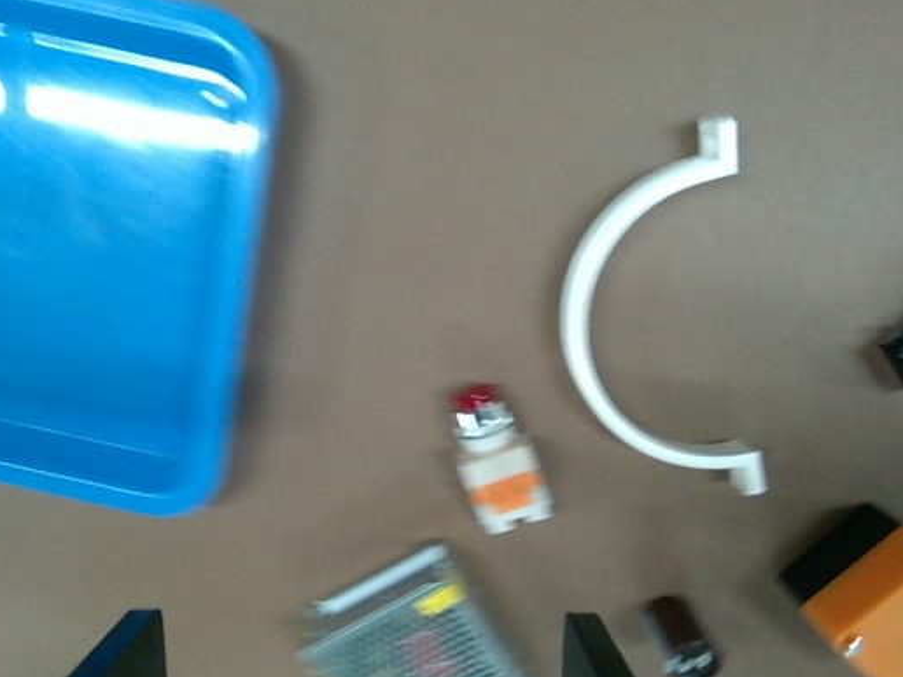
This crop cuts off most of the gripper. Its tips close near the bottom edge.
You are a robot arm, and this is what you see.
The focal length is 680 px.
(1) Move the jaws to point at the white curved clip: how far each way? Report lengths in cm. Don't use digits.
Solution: Sixteen centimetres right; sixteen centimetres up
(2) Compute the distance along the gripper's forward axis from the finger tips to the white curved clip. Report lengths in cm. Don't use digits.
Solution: Seventeen centimetres
